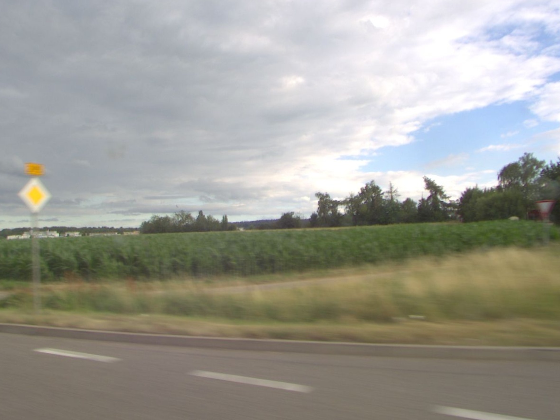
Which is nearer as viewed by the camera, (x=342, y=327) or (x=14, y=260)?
(x=342, y=327)

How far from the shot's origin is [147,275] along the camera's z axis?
21.7 m

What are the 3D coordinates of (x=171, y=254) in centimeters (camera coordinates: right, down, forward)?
(-516, 199, 2148)

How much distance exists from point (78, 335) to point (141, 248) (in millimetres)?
16093

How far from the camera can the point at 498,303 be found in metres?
9.21

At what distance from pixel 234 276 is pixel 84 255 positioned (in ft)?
24.4

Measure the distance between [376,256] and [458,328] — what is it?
18893mm

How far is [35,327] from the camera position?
26.5 ft

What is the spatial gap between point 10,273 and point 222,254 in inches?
426

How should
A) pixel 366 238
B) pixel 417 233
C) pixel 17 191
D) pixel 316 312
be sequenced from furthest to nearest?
pixel 417 233, pixel 366 238, pixel 316 312, pixel 17 191

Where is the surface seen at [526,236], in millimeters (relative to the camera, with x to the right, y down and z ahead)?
(16735, 1854, 33932)

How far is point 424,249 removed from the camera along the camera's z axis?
29.2 meters

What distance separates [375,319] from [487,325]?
6.67ft

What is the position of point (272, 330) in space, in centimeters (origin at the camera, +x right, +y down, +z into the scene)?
(-13, 187, 743)

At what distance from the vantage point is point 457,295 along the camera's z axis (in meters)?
10.3

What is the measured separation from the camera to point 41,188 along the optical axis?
992 centimetres

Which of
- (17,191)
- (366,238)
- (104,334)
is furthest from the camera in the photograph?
(366,238)

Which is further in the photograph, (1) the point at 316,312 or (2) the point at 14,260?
(2) the point at 14,260

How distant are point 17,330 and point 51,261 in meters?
14.8

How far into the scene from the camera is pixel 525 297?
9.27 m

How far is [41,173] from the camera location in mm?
9888

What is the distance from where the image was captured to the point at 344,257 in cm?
2525

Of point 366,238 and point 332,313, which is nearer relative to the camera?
point 332,313
